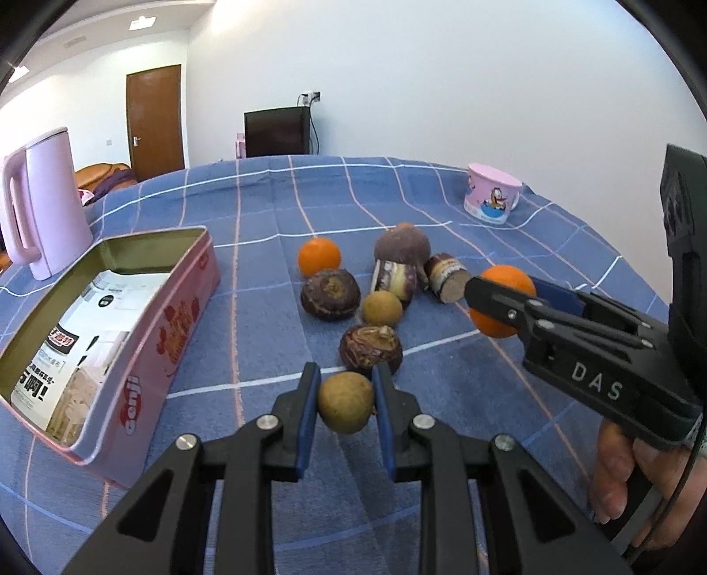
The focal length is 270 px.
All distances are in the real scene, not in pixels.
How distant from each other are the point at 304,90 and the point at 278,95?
1.006 feet

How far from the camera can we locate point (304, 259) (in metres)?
0.216

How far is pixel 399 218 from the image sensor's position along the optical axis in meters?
0.355

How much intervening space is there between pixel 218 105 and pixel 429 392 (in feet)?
10.783

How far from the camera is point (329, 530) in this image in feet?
0.276

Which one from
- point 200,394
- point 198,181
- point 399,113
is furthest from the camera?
point 399,113

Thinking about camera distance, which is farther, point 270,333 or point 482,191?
point 482,191

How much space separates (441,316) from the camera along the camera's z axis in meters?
0.201

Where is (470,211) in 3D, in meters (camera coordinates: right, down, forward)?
(0.219, -0.159, 0.420)

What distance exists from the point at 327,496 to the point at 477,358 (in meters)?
0.130

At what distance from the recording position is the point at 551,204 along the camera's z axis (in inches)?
15.23

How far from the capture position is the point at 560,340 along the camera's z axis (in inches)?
2.66

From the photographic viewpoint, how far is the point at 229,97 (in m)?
1.935

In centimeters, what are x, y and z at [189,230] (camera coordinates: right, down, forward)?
(-13.4, -6.2, 19.9)

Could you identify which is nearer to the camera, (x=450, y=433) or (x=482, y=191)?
(x=450, y=433)

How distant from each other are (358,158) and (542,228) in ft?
1.149

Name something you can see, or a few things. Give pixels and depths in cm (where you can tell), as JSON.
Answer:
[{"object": "small tan longan", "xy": [345, 401], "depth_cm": 9.7}, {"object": "pink cartoon mug", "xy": [491, 193], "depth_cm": 37.1}, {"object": "pink kettle", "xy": [42, 204]}, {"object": "round purple root", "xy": [402, 246], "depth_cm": 21.0}, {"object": "blue checked cloth", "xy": [471, 391], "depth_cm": 14.7}, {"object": "printed leaflet", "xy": [74, 345]}]

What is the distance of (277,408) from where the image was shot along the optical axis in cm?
8.6
